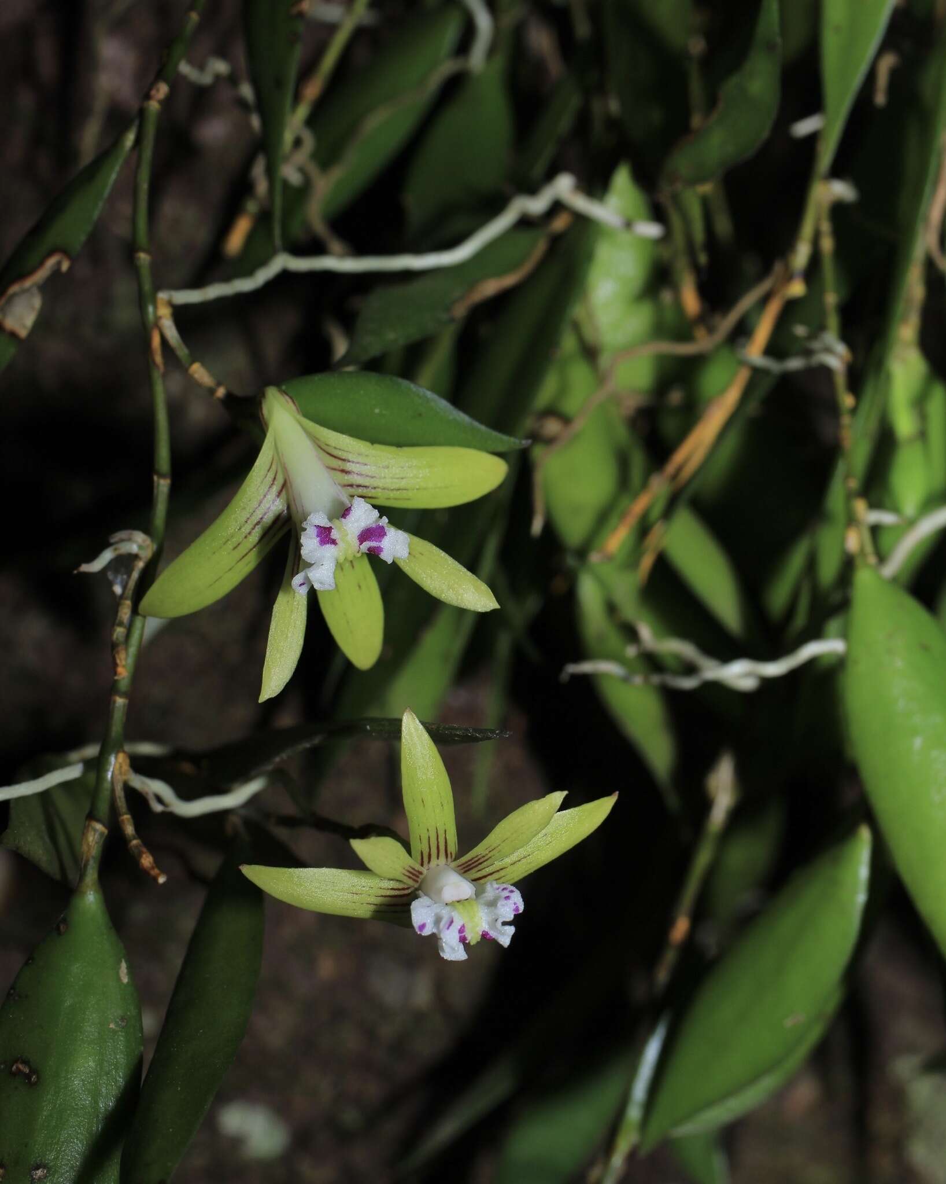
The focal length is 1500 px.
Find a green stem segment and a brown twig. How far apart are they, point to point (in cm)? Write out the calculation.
Green stem segment: pixel (842, 392), depth ~ 20.6 cm
Brown twig: pixel (705, 424), depth ~ 23.7 cm
Gap across the image ~ 1.4 cm
Depth gap = 23.7 - 20.6 = 3.1 cm
Total distance = sqrt(gap across the image**2 + depth gap**2) = sqrt(1.4**2 + 3.1**2) = 3.4 cm
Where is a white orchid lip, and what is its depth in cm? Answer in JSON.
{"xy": [346, 544], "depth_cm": 16.9}
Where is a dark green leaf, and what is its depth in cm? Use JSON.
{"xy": [763, 999], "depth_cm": 21.5}
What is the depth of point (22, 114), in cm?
26.9
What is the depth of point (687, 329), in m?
0.250
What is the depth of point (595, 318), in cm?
24.5
